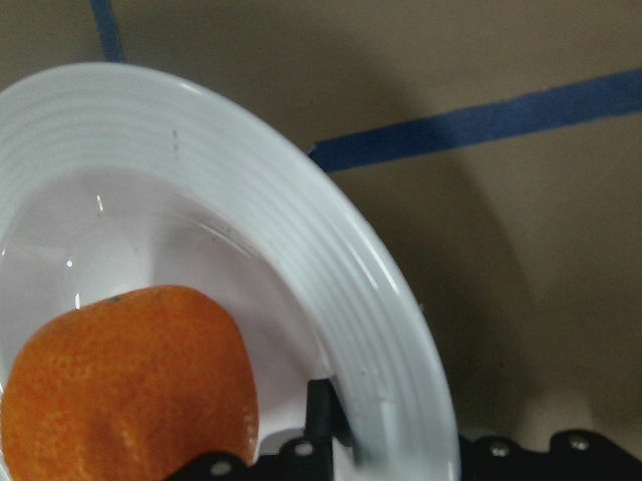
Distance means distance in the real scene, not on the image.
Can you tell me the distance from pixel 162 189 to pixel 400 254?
0.075 meters

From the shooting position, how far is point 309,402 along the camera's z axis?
14.0cm

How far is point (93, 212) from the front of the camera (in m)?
0.163

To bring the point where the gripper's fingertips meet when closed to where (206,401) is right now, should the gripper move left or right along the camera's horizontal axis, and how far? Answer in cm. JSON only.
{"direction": "left", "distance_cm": 4.5}

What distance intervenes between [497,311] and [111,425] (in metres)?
0.107

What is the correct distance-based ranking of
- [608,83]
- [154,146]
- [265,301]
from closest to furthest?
[608,83]
[154,146]
[265,301]

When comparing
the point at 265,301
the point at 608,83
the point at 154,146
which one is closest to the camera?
the point at 608,83

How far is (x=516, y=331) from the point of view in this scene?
0.429 ft

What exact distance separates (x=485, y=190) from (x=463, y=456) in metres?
0.067

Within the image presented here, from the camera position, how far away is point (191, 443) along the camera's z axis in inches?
4.84

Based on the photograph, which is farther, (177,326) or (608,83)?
(177,326)

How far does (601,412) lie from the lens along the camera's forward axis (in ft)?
0.418

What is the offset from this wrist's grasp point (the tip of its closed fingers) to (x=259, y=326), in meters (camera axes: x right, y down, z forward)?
(-0.034, -0.029, 0.002)

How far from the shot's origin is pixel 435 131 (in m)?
0.127

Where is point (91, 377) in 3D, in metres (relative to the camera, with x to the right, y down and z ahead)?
(-0.062, 0.037, 0.121)

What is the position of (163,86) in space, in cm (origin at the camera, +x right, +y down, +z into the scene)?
(-4.3, -4.0, 12.3)

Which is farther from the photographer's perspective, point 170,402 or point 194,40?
point 194,40

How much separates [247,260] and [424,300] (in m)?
0.059

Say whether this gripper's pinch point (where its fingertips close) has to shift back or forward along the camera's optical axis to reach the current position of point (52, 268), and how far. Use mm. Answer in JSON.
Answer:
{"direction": "forward", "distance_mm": 20}

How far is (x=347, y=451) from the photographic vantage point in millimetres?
129

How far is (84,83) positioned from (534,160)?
126mm

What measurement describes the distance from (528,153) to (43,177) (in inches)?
5.92

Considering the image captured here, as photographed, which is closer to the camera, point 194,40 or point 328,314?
point 328,314

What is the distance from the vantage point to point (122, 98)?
130 millimetres

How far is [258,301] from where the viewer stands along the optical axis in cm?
15.8

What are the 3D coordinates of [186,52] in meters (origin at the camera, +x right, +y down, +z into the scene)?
(-0.046, -0.061, 0.152)

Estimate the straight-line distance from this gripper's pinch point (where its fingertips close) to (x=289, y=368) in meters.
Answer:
0.028
